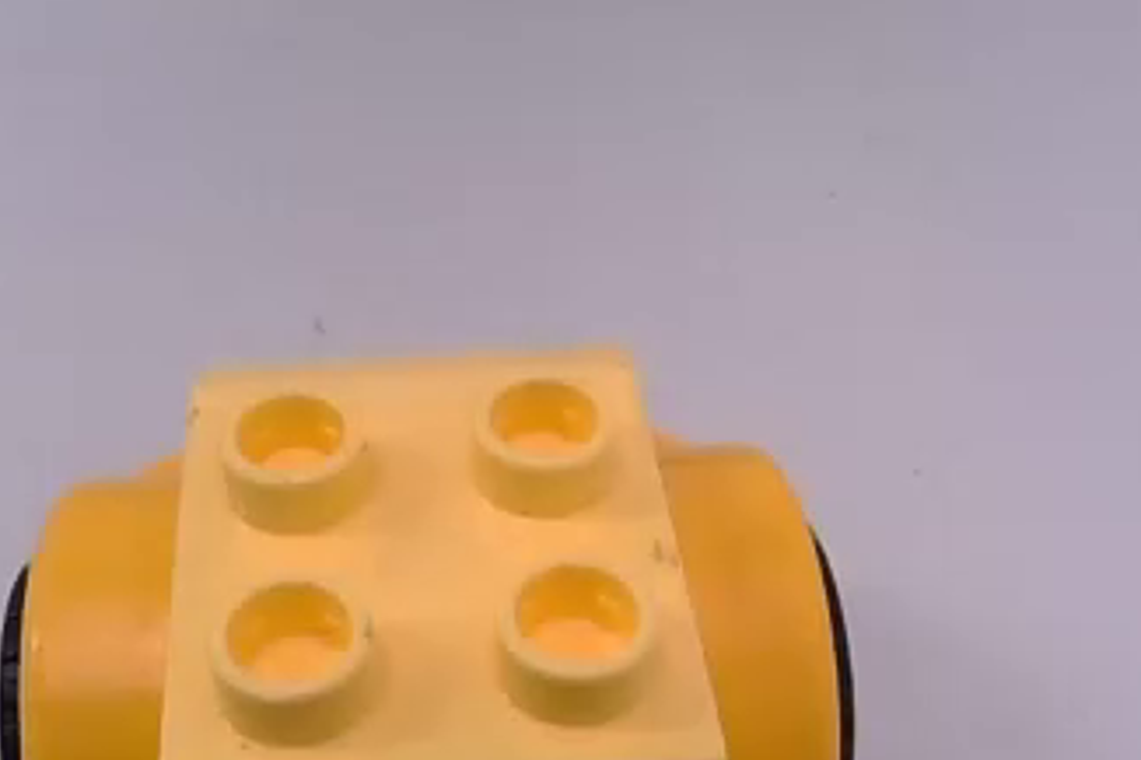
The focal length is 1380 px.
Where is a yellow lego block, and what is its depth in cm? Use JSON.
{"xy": [446, 730], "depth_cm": 7.7}
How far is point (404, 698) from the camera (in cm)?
7.8
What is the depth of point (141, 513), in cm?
10.0
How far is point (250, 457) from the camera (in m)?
0.09
